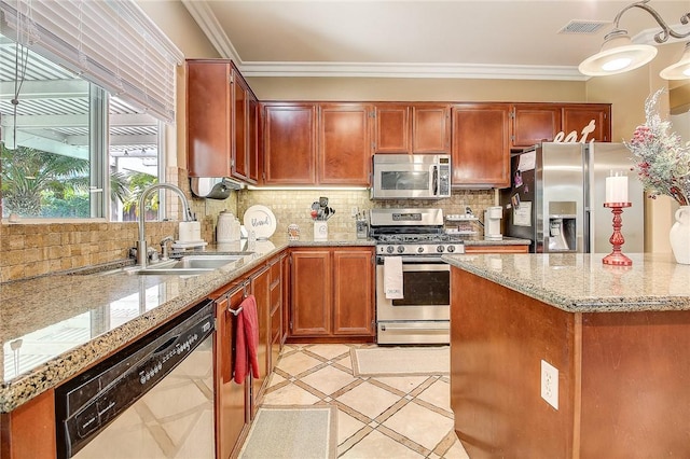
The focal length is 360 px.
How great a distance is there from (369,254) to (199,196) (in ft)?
4.82

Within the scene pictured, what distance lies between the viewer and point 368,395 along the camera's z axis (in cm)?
232

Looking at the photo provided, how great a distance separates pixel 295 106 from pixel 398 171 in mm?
1180

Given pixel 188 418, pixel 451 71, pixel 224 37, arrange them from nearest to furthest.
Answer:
pixel 188 418 < pixel 224 37 < pixel 451 71

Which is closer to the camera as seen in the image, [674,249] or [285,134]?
[674,249]

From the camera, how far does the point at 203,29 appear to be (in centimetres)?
284

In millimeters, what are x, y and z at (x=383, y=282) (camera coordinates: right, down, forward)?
(335, 467, 3162)

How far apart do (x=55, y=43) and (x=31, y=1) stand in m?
0.14

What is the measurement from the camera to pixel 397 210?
3602mm

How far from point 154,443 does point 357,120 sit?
314cm

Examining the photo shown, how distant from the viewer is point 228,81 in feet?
8.54

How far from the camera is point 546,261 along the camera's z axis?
1650 millimetres

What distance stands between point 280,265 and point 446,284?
4.74 ft

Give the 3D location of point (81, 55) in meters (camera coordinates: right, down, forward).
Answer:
(-1.14, -0.75, 1.56)

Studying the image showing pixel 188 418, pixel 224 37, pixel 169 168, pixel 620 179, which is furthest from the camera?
pixel 224 37

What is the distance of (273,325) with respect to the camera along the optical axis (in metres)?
2.54

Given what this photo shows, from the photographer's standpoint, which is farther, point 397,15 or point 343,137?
point 343,137

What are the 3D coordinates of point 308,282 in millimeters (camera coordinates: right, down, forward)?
(-318, 470, 3184)

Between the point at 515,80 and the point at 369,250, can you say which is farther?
the point at 515,80

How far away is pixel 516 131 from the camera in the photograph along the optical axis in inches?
141

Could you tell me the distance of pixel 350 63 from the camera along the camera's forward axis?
3.66 meters

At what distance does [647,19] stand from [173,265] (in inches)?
158

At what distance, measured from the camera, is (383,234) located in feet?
11.6
